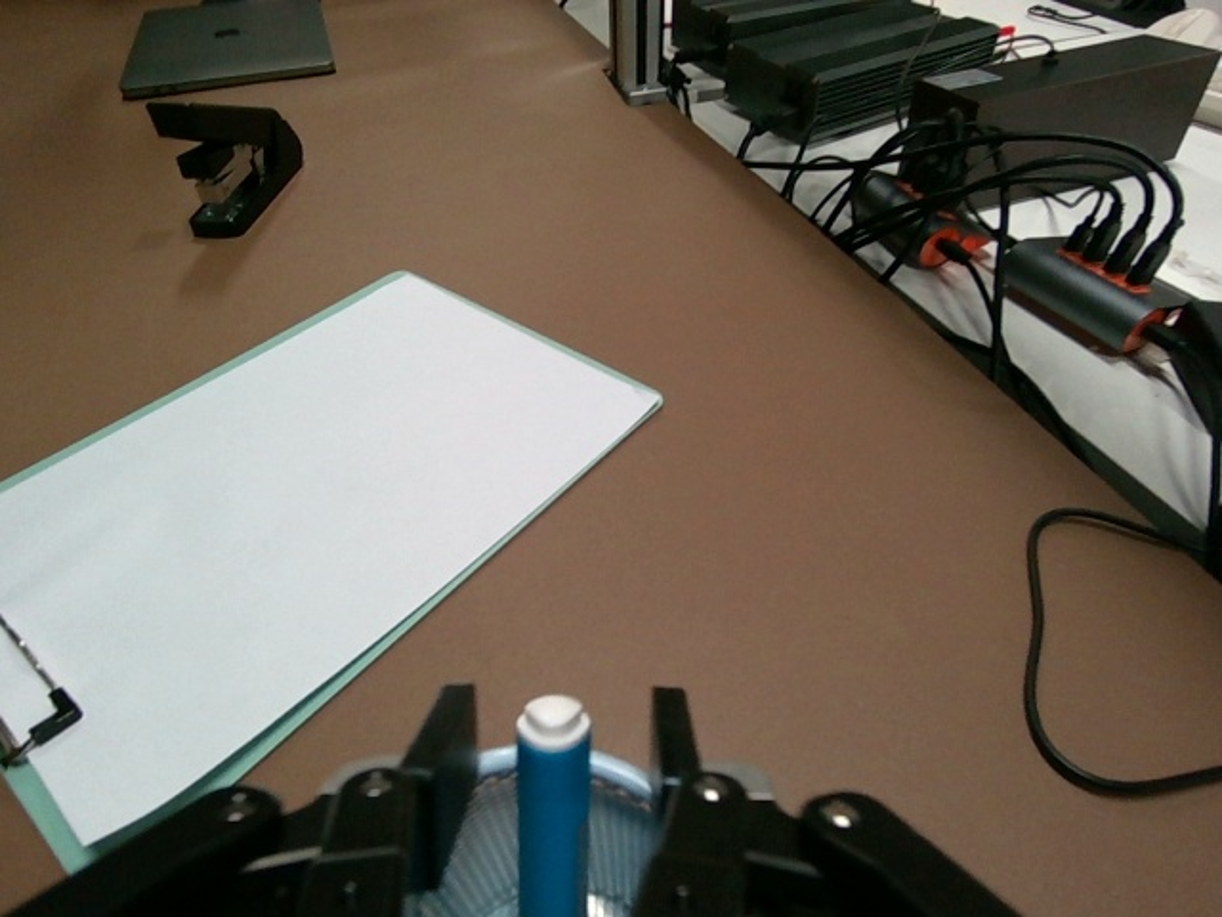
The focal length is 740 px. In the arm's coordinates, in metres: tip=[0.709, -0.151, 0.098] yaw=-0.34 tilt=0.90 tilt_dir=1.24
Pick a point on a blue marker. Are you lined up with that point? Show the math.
Blue marker: pixel (550, 803)
Going straight down, the gripper lands at: (566, 730)
Gap right in the image ≈ -0.002 m
Gap up in the image ≈ -0.020 m
Image right, in the arm's axes = (cos(yaw), sin(yaw)) = (cos(-0.34), sin(-0.34)) = (0.943, -0.333)
Image up, in the arm's axes = (-sin(yaw), cos(yaw)) = (0.333, 0.943)
Move = gap right × image right + gap up × image up = -0.002 × (0.943, -0.333) + (-0.020) × (0.333, 0.943) = (-0.009, -0.018) m
Goal = tip + move = (0.709, -0.151) + (-0.009, -0.018) = (0.700, -0.169) m
Length of the move = √((-0.009)² + (-0.018)²) = 0.02012 m
Lined up (within 0.02 m)? 0.02012 ≥ 0.02, so no
